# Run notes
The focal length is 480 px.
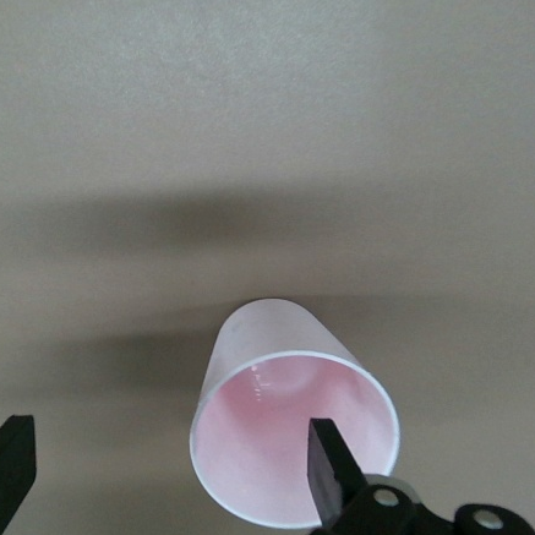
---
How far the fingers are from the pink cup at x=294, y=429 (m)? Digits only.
0.092
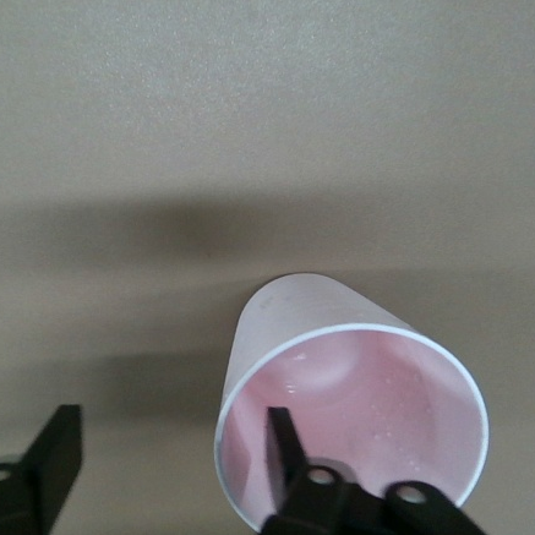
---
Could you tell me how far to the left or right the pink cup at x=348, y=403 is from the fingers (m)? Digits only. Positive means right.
0.071
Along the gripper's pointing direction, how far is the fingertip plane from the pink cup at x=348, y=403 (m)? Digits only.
0.032
